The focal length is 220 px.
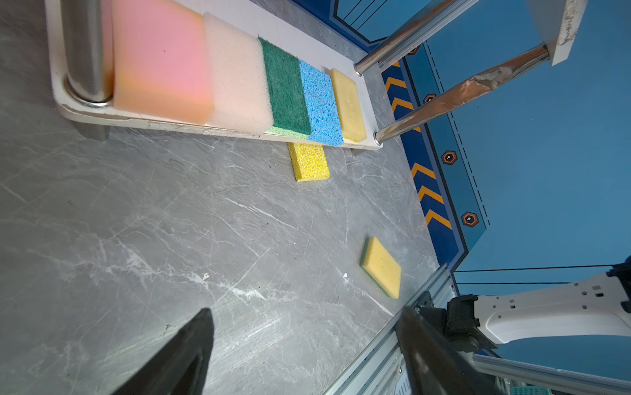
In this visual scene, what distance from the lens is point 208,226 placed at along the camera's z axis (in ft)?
0.875

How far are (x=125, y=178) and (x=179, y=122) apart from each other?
0.267ft

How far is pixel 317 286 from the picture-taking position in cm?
35.8

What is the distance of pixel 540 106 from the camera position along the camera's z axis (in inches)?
23.13

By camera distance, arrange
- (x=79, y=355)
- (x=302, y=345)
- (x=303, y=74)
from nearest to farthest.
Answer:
(x=79, y=355) → (x=302, y=345) → (x=303, y=74)

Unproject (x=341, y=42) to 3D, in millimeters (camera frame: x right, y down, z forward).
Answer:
(106, -435, 679)

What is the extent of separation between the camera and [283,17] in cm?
48.7

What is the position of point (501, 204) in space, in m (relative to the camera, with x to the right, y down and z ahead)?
(0.578, 0.031, 0.656)

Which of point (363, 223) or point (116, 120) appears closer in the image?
point (116, 120)

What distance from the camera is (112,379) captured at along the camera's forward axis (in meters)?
0.186

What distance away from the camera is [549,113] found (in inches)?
22.71

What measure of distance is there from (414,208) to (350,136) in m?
0.437

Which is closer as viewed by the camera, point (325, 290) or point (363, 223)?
point (325, 290)

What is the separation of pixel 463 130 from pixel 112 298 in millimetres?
891

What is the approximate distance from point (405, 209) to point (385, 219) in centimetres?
13.3

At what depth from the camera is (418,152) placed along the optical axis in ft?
2.589

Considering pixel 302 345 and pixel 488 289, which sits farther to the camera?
pixel 488 289

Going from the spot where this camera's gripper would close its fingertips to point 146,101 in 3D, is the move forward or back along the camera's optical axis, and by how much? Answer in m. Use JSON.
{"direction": "forward", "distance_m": 0.085}

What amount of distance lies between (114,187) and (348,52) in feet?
2.308

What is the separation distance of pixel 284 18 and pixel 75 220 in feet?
1.667

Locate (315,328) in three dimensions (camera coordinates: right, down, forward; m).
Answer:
(0.012, 0.190, 0.335)

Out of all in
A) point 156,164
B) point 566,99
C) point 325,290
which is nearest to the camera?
point 156,164

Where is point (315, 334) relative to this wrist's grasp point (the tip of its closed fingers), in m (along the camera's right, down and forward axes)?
(0.013, 0.147, 0.238)

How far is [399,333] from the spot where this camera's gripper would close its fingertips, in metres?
0.041

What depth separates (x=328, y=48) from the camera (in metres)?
0.444

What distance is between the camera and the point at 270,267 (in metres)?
0.309

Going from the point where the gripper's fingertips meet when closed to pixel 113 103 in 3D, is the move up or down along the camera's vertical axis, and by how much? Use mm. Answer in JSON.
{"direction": "up", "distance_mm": 117}
